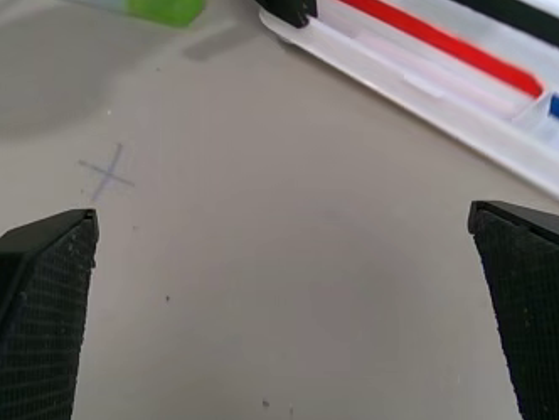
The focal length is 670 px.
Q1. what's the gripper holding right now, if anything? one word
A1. Nothing

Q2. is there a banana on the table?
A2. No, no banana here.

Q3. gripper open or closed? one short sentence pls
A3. The gripper is open.

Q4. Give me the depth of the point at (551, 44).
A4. Approximately 304 millimetres

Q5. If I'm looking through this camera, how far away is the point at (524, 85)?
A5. Approximately 282 millimetres

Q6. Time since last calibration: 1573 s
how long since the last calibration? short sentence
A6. It has been 1573 s since the last calibration.

